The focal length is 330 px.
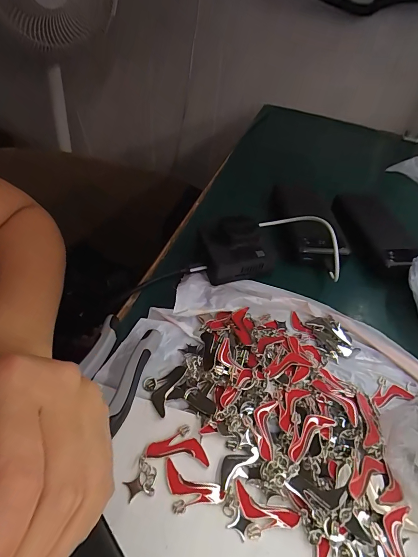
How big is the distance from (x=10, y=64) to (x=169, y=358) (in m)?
1.27

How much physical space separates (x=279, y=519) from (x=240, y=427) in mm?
63

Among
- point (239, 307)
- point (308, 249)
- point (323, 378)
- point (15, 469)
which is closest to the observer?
point (15, 469)

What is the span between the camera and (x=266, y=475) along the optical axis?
0.24 m

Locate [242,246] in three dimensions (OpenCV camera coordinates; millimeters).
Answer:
(38, -36, 370)

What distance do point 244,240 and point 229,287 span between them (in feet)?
0.18

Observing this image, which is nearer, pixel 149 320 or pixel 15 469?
pixel 15 469

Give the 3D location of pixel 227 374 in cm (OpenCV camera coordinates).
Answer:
(1.6, 8.4, 28.7)

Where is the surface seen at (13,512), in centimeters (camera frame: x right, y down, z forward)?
(-6.1, 7.4, 10.3)

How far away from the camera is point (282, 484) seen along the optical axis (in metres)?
0.23

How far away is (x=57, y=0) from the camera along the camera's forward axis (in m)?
0.66

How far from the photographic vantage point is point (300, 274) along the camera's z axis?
0.39m

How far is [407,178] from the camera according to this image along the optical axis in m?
0.57

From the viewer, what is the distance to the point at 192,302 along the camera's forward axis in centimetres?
32.9

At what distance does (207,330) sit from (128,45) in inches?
53.01

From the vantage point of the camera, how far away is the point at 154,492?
22.7 cm

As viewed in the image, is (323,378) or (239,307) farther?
(239,307)

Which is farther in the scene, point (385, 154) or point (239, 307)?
point (385, 154)

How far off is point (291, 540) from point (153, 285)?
0.809 ft

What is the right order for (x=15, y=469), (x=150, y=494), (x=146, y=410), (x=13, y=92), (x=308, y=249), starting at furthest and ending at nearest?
1. (x=13, y=92)
2. (x=308, y=249)
3. (x=146, y=410)
4. (x=150, y=494)
5. (x=15, y=469)

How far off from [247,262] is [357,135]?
641 mm

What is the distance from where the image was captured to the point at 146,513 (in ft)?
0.72

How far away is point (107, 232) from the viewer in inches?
42.02
